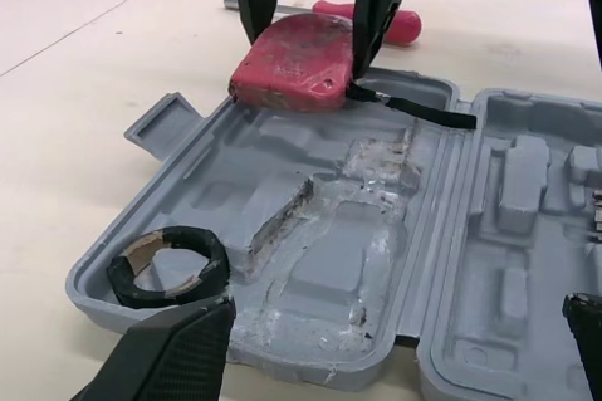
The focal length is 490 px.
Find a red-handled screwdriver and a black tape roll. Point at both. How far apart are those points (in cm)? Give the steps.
Red-handled screwdriver: pixel (405, 29), depth ≈ 36.0 cm
Black tape roll: pixel (133, 259), depth ≈ 19.4 cm
Offset in the image plane ≈ 21.3 cm
Depth offset = 36.0 − 19.4 = 16.6 cm
Straight-line distance = √(offset in the image plane² + depth offset²) = √(21.3² + 16.6²) = 27.0 cm
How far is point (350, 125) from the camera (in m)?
0.269
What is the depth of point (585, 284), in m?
0.191
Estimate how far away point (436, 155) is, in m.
0.244
